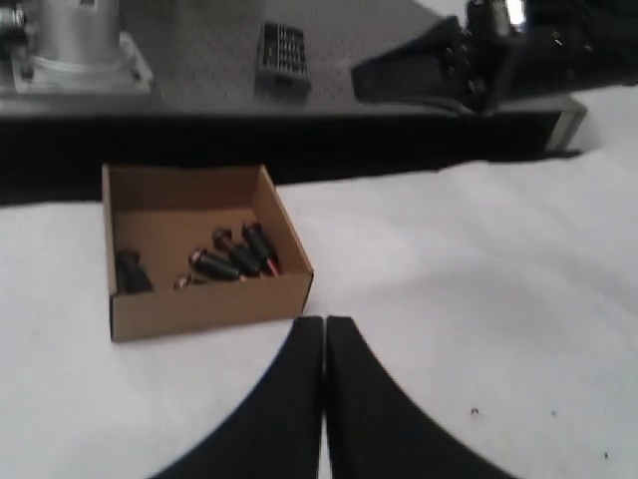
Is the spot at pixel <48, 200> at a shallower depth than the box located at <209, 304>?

No.

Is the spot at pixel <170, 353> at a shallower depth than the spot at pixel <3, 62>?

Yes.

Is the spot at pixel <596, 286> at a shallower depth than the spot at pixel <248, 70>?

Yes.

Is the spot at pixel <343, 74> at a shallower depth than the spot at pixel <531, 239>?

No.

